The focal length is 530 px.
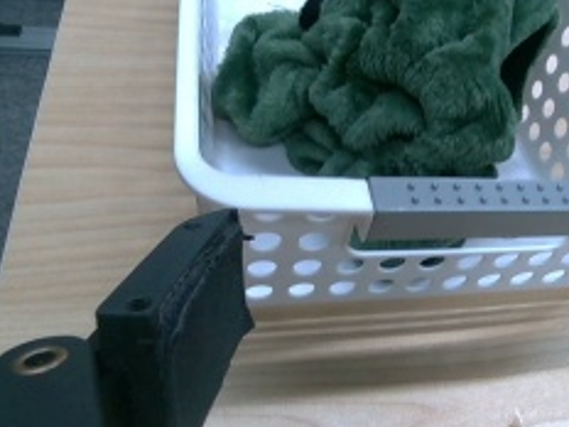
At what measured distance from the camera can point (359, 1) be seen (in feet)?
0.660

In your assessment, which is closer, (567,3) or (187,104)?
(187,104)

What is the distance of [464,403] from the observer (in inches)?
6.98

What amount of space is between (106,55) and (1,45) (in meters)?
1.116

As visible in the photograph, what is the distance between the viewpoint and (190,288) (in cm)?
7.9

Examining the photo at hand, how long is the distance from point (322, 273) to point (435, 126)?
2.33 inches

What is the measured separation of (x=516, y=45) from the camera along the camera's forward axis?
0.190 metres

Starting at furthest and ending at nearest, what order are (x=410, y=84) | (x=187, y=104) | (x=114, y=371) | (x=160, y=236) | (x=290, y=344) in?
(x=160, y=236), (x=290, y=344), (x=410, y=84), (x=187, y=104), (x=114, y=371)

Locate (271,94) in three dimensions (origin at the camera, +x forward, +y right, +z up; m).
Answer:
(0.218, -0.005, 0.048)

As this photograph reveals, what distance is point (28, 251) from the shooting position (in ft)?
0.664

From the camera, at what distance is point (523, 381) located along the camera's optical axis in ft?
0.601

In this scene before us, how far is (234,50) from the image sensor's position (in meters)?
0.230

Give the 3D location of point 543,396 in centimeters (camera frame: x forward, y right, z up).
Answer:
(18.0, 9.3, -6.6)

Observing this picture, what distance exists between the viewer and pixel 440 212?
0.131m

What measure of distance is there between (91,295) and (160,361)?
0.437 ft

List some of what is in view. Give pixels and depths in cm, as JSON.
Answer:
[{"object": "grey handle strip", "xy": [484, 190], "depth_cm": 13.6}]

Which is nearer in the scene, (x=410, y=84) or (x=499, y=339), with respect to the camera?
(x=410, y=84)

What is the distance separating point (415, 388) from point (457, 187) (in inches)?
3.17
